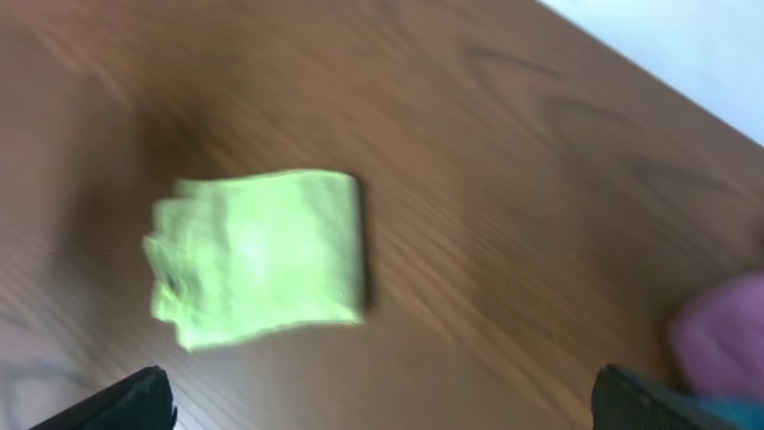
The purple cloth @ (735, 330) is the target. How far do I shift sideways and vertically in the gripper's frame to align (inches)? right 12.1 and down 6.0
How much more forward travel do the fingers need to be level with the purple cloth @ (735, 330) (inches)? 9.2
